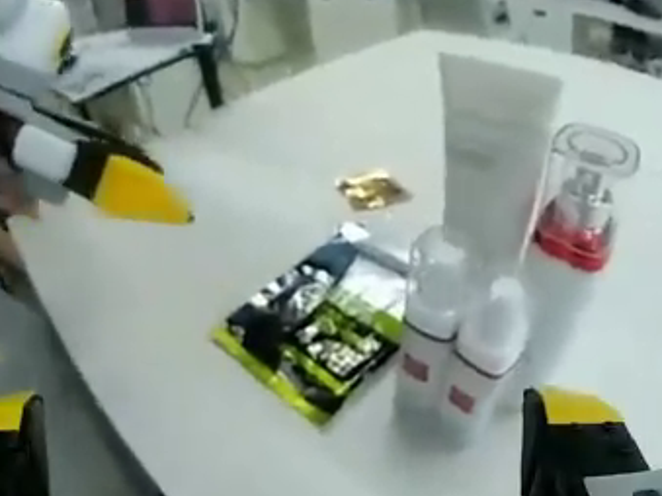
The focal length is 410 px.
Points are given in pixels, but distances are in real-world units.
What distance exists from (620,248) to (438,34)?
95.4cm

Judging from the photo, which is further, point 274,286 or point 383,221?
point 383,221

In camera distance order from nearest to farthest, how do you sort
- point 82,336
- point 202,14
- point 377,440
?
1. point 377,440
2. point 82,336
3. point 202,14

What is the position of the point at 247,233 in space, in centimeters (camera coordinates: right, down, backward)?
(-8.1, -1.4, -39.7)

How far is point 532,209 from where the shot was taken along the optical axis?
0.18 metres

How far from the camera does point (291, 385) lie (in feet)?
0.85

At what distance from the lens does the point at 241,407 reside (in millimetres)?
250

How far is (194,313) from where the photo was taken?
317 mm

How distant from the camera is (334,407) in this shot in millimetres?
244

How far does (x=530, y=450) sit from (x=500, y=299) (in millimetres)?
79

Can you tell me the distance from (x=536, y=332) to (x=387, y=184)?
11.15 inches

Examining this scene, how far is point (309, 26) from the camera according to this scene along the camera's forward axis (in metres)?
2.82

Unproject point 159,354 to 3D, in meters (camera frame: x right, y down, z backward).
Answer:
(-0.127, 0.082, -0.285)

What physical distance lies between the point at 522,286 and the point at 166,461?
22.1 centimetres

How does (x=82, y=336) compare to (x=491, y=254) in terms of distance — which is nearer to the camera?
(x=491, y=254)

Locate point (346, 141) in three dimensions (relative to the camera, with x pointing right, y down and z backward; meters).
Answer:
(0.022, -0.141, -0.537)

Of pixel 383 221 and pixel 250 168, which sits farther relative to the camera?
pixel 250 168

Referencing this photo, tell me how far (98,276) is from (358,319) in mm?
256

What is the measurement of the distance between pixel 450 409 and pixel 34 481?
0.19 metres

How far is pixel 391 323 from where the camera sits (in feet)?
0.95

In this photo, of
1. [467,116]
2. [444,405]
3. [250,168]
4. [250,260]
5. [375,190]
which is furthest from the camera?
[250,168]

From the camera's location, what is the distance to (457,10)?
1.72 meters

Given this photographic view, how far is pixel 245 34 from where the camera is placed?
10.372 ft
